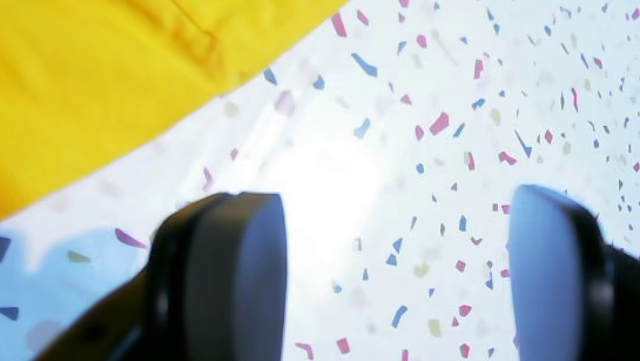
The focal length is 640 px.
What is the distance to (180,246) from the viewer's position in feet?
0.287

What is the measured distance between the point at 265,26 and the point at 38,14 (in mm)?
100

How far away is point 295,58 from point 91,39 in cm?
9.9

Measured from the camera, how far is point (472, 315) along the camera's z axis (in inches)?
15.19

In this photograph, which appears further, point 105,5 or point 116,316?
point 105,5

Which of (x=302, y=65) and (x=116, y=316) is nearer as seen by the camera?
(x=116, y=316)

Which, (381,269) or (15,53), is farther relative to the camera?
(381,269)

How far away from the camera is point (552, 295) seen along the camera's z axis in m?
0.093

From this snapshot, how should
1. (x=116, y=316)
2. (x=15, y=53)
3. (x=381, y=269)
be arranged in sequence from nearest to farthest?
(x=116, y=316) → (x=15, y=53) → (x=381, y=269)

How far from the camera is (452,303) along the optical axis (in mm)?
376

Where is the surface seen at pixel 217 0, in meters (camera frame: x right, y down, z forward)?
(-0.043, -0.078, 0.301)

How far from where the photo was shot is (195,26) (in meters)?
0.291

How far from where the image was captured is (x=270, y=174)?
0.307m

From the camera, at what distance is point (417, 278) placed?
36.1 cm

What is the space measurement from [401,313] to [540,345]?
10.08 inches

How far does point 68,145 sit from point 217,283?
0.187 metres

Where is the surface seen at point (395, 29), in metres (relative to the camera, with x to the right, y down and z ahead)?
(0.044, -0.085, 0.376)

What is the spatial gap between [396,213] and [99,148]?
0.531ft

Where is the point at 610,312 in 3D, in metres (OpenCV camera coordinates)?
(0.038, 0.017, 0.080)

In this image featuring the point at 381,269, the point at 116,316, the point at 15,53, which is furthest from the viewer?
the point at 381,269

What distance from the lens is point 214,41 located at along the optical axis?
296mm

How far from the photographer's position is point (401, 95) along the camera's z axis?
1.218ft

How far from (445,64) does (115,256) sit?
23.6cm
